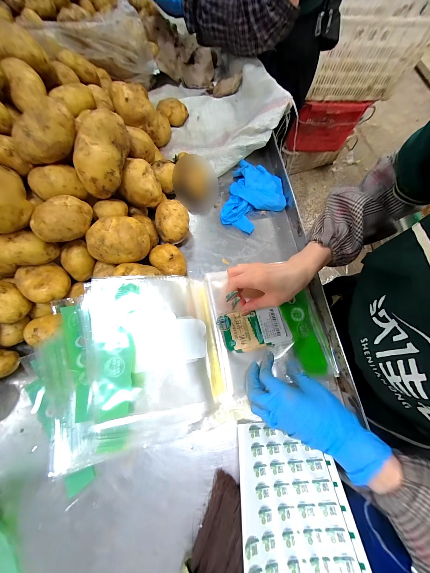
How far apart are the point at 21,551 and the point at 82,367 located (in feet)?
0.777

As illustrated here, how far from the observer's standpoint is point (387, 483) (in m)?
0.204

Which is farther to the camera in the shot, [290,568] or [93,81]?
[93,81]

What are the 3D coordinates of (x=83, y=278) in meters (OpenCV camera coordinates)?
(-0.235, -0.015, 0.359)

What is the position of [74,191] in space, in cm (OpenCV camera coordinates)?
(-23.3, -15.7, 33.4)

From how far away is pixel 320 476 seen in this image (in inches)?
10.70

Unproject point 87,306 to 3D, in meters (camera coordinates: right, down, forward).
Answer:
(-0.198, 0.031, 0.313)

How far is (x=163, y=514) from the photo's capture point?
11.23 inches

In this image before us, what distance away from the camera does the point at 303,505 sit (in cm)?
25.9

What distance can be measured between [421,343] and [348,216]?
0.196 meters

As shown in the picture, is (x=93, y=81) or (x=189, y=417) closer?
(x=189, y=417)

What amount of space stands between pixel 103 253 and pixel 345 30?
1405 mm

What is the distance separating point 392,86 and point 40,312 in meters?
1.822

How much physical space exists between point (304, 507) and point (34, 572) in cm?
35.9

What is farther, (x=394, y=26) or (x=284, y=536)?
(x=394, y=26)

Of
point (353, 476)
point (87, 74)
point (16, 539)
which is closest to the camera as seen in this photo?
point (353, 476)

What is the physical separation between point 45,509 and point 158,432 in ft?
0.611

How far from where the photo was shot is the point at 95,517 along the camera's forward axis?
283mm

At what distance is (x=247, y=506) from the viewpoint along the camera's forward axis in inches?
9.86

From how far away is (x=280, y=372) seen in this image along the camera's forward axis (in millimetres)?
317

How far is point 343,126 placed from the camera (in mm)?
1264

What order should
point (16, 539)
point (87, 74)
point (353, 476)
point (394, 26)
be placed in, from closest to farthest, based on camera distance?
1. point (353, 476)
2. point (16, 539)
3. point (87, 74)
4. point (394, 26)

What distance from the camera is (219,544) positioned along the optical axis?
252mm
